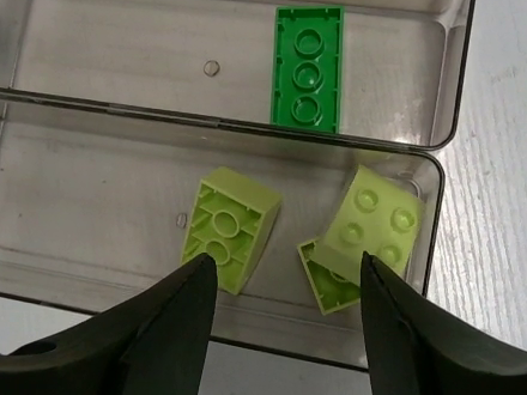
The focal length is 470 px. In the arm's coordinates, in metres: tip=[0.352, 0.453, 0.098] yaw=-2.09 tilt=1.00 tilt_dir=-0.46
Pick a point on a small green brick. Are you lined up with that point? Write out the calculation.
Small green brick: pixel (376, 222)
Going straight down, the gripper lands at: (303, 266)
Error right in the image ≈ 0.030 m
Error up in the image ≈ 0.017 m
Image right, in the arm's axes = (cos(yaw), sin(yaw)) = (cos(-2.09), sin(-2.09)) = (-0.496, -0.868)
Image up, in the arm's axes = (-sin(yaw), cos(yaw)) = (0.868, -0.496)
Move = error right × image right + error up × image up = 0.030 × (-0.496, -0.868) + 0.017 × (0.868, -0.496) = (0.000, -0.034) m
Goal = tip + move = (0.352, 0.453) + (0.000, -0.034) = (0.352, 0.419) m
Distance to move = √(0.000² + (-0.034)²) = 0.034 m
Lined up (within 0.02 m)? 0.034 ≥ 0.02, so no
